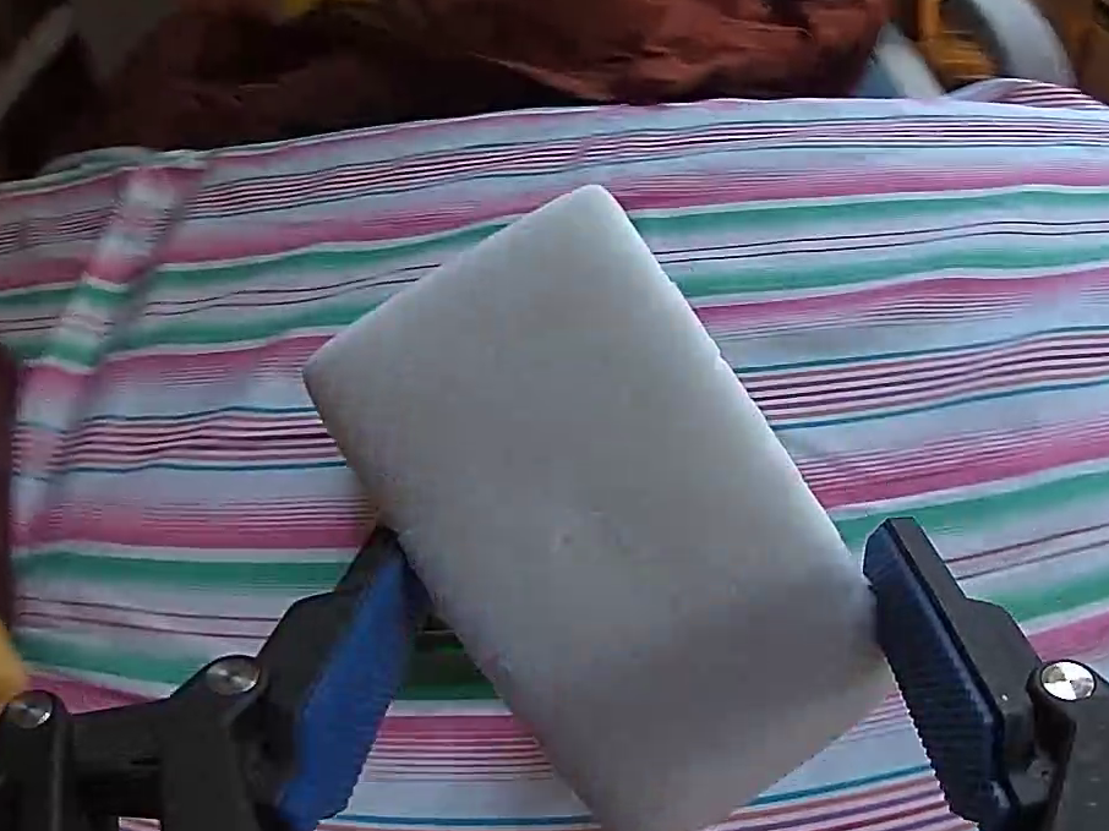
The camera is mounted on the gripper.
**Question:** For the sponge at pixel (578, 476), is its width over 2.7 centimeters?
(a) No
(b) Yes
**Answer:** (b) Yes

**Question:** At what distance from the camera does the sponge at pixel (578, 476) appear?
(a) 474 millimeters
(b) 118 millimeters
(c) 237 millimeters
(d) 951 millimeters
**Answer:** (b) 118 millimeters

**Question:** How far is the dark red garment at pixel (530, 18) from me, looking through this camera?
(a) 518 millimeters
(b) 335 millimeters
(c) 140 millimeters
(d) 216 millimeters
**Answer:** (a) 518 millimeters

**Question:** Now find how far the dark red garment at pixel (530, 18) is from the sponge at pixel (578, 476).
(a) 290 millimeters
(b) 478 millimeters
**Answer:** (b) 478 millimeters

